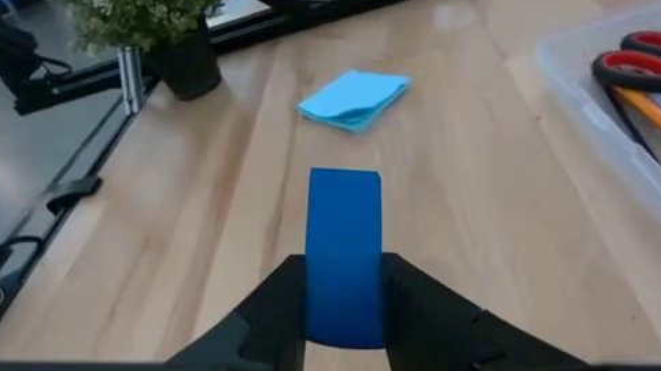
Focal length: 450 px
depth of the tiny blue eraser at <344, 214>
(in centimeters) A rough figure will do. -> Close to 12 centimeters.
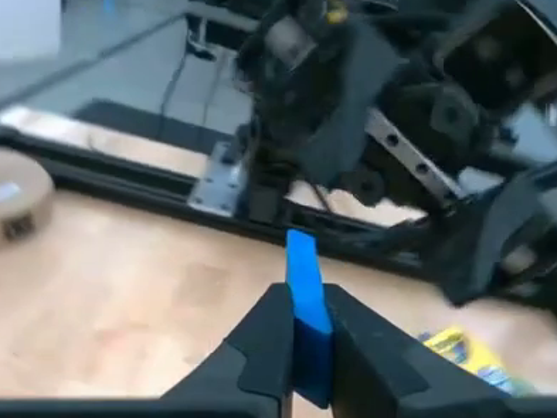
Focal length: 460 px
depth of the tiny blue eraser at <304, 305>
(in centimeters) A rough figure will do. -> Close to 9 centimeters.
